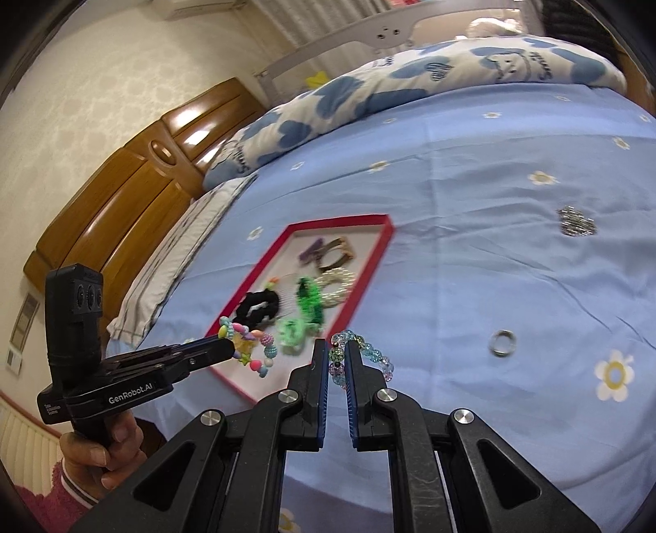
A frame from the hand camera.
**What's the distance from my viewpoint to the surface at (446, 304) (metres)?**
approximately 0.235 meters

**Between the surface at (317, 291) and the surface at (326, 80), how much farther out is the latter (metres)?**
approximately 0.964 meters

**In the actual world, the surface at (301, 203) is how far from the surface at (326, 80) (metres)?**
approximately 1.344 meters

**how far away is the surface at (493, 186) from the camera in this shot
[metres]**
approximately 0.299 meters

